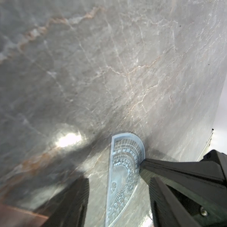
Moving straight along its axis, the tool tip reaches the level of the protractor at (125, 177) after 1.1 inches.
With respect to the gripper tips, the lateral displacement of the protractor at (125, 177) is 0.4 inches to the right.
